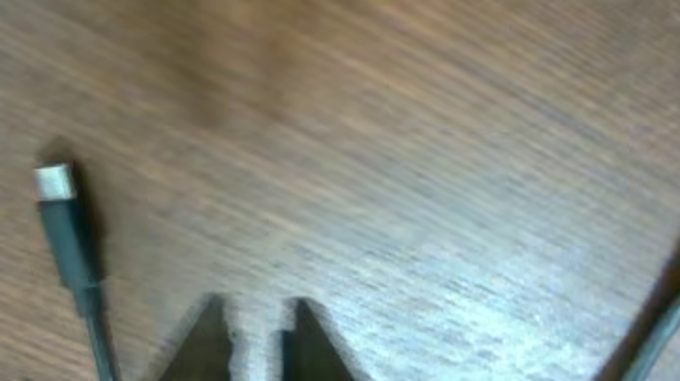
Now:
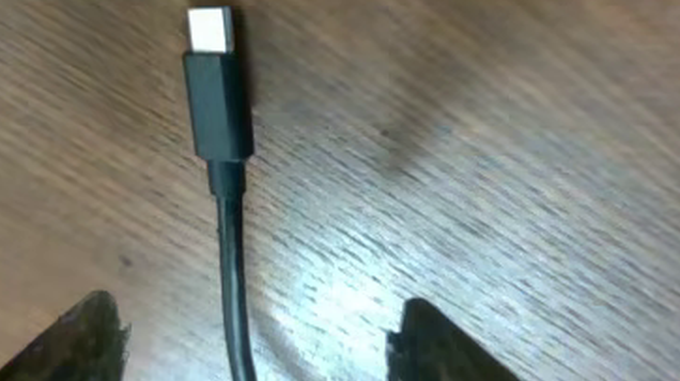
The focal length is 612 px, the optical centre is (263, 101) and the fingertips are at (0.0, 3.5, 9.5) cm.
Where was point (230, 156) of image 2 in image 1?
[86, 280]
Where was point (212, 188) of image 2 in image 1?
[79, 307]
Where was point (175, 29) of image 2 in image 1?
[29, 182]
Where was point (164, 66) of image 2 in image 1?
[26, 213]
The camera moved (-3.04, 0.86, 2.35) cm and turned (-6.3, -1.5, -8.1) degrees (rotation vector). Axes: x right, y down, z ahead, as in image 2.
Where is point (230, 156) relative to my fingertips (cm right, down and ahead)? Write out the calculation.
In image 1: (86, 280)
Lens distortion: small
Without the rotation = (86, 280) rotated by (6.3, 1.5, 8.1) degrees = (89, 184)
Parallax in x = 89 − 230 = -141 px
Pixels from centre = 89 − 263 = -174 px
Depth = (focal length × move right − pixels from centre × move ahead) ÷ parallax = (612 × (-3.04) − (-174) × 2.35) ÷ (-141) = (-1860.48 − (-408.9)) ÷ (-141) = -1451.58 ÷ (-141) = 10.3 cm
Right of the camera = (x − centre x) × depth ÷ focal length = (230 − 263) × 10.3 ÷ 612 = -0.6 cm
Down from the camera = (y − centre y) × depth ÷ focal length = (156 − 101) × 10.3 ÷ 612 = 0.9 cm
From the fingertips = (right, down, depth) − fingertips = (-0.6, 0.9, 10.3) − (0.0, 3.5, 9.5) = (-0.6, -2.6, 0.8) cm
Would the fingertips close on that exact spot? no
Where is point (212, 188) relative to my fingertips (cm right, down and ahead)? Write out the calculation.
In image 1: (79, 307)
Lens distortion: small
Without the rotation = (79, 307) rotated by (6.3, 1.5, 8.1) degrees = (80, 208)
Parallax in x = 80 − 212 = -132 px
Pixels from centre = 80 − 263 = -183 px
Depth = (focal length × move right − pixels from centre × move ahead) ÷ parallax = (612 × (-3.04) − (-183) × 2.35) ÷ (-132) = (-1860.48 − (-430.05)) ÷ (-132) = -1430.43 ÷ (-132) = 10.8 cm
Right of the camera = (x − centre x) × depth ÷ focal length = (212 − 263) × 10.8 ÷ 612 = -0.9 cm
Down from the camera = (y − centre y) × depth ÷ focal length = (188 − 101) × 10.8 ÷ 612 = 1.5 cm
From the fingertips = (right, down, depth) − fingertips = (-0.9, 1.5, 10.8) − (0.0, 3.5, 9.5) = (-0.9, -2.0, 1.3) cm
Would the fingertips close on that exact spot? no
